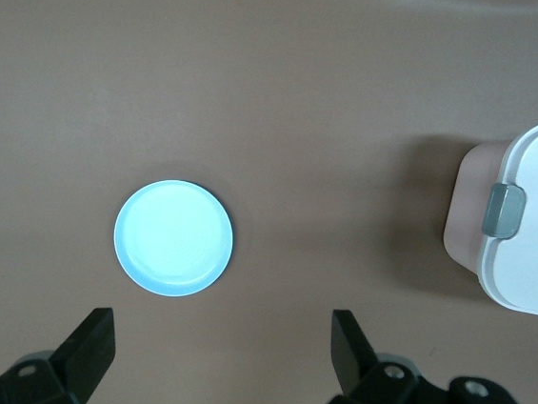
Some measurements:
- To shove the blue plate at [174, 238] toward the middle of the image, which side of it do you press on, right or left?
= left
- Ignoring the half of the frame that the box at [514, 233] is missing from, which half remains to look at, right or left?
= right
- Would shoving the box at [514, 233] rightward bring it closer to the middle of the picture?
= no
